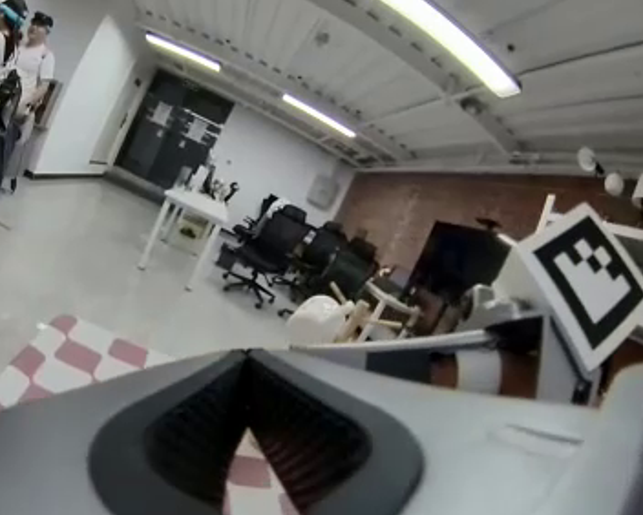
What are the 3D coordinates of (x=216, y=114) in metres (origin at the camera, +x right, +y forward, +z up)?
(-1.784, 4.246, 2.587)

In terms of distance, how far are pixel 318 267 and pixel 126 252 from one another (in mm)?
2302

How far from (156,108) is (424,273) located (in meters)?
4.961

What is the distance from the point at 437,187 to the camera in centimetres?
380.5

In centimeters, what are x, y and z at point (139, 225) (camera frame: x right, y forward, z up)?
(-230.8, 299.2, 37.5)

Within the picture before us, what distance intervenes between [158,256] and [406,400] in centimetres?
304.2

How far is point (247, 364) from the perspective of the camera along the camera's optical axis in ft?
0.346

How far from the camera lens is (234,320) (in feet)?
7.719

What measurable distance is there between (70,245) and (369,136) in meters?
4.217

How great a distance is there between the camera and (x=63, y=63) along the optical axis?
69.56 inches

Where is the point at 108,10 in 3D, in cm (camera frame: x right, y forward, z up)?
(-234.6, 182.0, 298.8)

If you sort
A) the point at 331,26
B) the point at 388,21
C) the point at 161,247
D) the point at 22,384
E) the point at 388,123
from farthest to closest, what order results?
the point at 388,123, the point at 161,247, the point at 331,26, the point at 388,21, the point at 22,384

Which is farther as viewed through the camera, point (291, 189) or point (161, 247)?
point (291, 189)

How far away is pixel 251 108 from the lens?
4.392m

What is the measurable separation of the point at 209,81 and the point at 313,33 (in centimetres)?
260.1

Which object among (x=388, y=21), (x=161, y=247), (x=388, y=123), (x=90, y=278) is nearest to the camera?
(x=90, y=278)

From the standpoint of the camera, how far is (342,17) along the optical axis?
1.788m

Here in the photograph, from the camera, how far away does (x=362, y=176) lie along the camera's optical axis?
5.468 m

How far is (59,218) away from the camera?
187.6 centimetres

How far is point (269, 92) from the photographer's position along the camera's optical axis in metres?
3.959

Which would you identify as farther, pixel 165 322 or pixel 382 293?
pixel 382 293

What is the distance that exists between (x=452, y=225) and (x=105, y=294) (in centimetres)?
315.7

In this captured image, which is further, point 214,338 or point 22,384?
point 214,338
